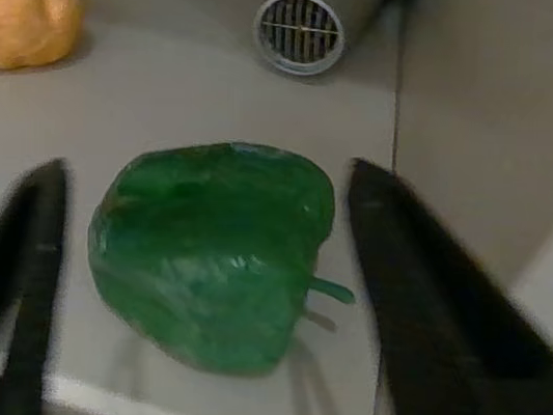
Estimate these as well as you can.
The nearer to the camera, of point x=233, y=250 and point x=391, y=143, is point x=233, y=250.
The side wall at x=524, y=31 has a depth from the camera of eighteen centimetres.
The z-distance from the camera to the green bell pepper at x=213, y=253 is eighteen centimetres.
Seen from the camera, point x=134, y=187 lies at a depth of nineteen centimetres.
